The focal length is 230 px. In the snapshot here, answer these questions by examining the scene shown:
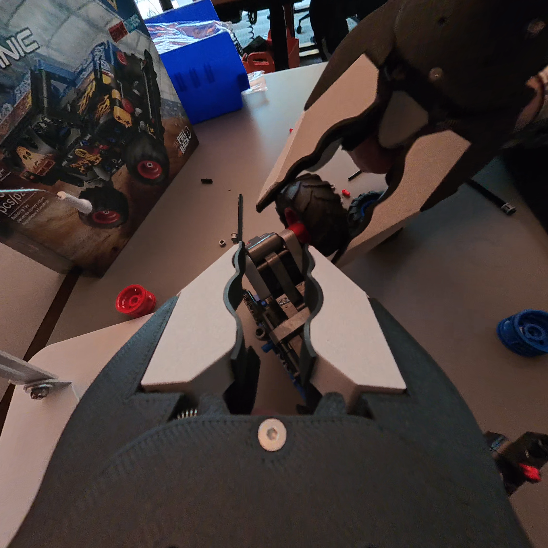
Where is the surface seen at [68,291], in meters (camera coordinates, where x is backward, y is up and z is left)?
(-0.275, -0.021, 0.244)

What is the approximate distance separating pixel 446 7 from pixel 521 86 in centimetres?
5.3

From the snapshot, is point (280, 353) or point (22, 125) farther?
point (22, 125)

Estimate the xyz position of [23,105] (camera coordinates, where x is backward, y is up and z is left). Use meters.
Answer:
(-0.186, 0.135, 0.201)

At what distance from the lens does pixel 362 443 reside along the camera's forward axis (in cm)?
4.8

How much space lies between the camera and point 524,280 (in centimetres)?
19.8

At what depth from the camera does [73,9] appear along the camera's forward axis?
0.665 ft

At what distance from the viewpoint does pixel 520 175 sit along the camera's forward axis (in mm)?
240

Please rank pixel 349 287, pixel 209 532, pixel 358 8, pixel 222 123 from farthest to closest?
1. pixel 358 8
2. pixel 222 123
3. pixel 349 287
4. pixel 209 532

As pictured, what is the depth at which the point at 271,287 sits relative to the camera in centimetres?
15.0

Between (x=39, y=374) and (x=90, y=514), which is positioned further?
(x=39, y=374)

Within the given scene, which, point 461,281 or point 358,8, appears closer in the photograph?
point 461,281

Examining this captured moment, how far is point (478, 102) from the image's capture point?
0.116m

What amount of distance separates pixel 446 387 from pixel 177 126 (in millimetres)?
407

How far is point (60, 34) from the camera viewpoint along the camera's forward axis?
197 millimetres

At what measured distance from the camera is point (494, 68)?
113mm

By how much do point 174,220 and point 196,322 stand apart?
26.2cm

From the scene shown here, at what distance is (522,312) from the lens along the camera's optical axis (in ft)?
0.551

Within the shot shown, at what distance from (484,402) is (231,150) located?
40.7 centimetres

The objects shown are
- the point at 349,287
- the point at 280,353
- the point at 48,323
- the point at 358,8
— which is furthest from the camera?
the point at 358,8

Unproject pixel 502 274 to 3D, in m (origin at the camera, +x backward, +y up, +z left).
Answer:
(-0.203, 0.000, -0.201)

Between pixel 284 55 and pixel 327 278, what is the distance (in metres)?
1.643

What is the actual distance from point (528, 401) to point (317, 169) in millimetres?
224
